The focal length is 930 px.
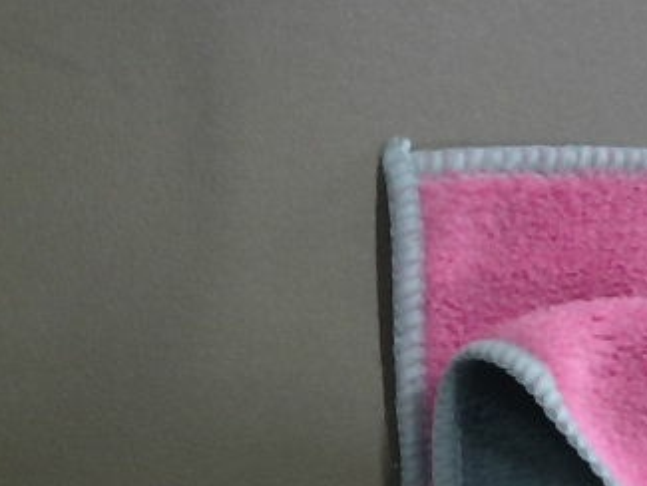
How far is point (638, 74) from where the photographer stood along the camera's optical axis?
0.204 metres

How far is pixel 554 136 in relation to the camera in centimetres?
19.8

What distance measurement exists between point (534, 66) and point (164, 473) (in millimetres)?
112

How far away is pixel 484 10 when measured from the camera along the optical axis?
0.196 metres

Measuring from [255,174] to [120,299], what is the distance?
0.113 feet

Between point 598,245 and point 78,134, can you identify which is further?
point 598,245

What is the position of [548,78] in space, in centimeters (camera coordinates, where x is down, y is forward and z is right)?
(-3.6, 19.9, 4.9)

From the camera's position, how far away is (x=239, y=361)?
0.579ft

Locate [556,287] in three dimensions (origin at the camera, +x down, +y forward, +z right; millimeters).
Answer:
(9, 192, 49)

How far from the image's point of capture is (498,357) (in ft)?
0.537

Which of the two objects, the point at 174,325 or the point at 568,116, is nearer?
the point at 174,325

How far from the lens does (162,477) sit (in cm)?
17.1

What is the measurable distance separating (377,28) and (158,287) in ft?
0.222

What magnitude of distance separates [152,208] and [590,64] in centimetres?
9.9

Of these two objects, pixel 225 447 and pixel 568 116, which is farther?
pixel 568 116

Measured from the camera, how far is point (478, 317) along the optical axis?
0.187 meters

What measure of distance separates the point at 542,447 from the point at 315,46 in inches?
3.60

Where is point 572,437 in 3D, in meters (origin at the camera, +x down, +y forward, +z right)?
(0.033, 0.153, 0.042)

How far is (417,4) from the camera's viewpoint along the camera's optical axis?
0.633 feet

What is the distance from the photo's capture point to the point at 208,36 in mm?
181
